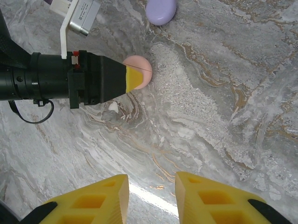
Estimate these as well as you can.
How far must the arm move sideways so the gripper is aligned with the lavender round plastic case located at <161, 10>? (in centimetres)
1.9cm to the right.
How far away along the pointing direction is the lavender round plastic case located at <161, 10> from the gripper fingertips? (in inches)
9.7in.
